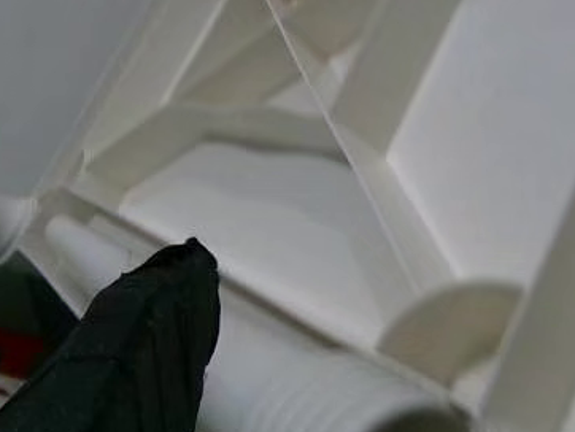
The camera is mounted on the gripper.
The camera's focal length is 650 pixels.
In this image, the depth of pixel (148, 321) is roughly 3.1 inches.
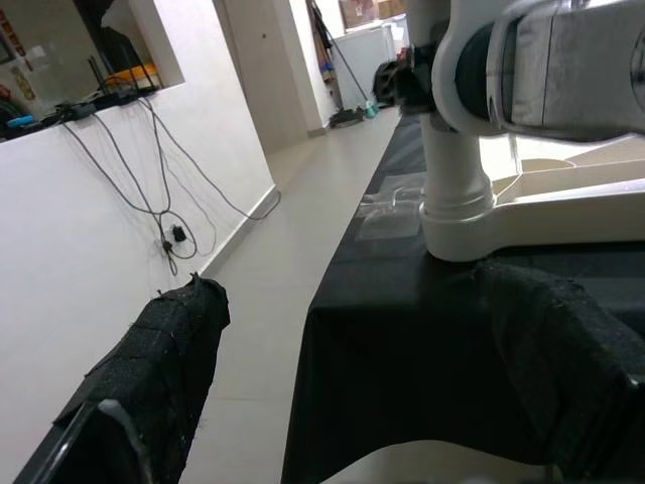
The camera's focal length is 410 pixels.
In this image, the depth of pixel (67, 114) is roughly 45.5 inches.
